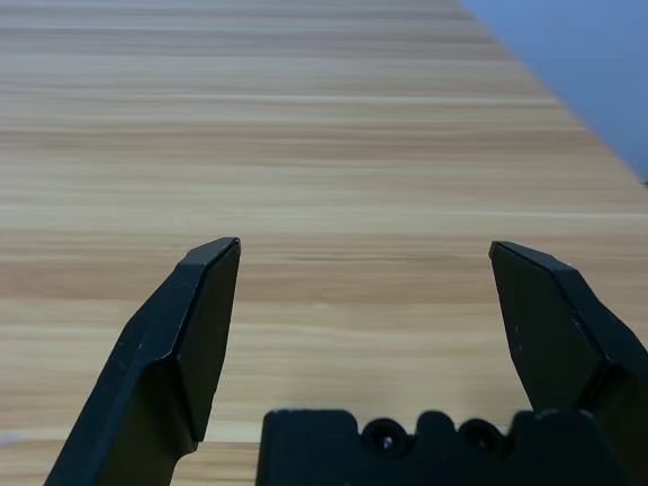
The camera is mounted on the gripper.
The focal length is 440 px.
Give me the range from the camera to point (476, 392).

21.6cm

Work out how far point (485, 213) is from the camera's viewpoint.

31.9cm

How far is point (68, 456) from me, looking through this camera?

6.4cm

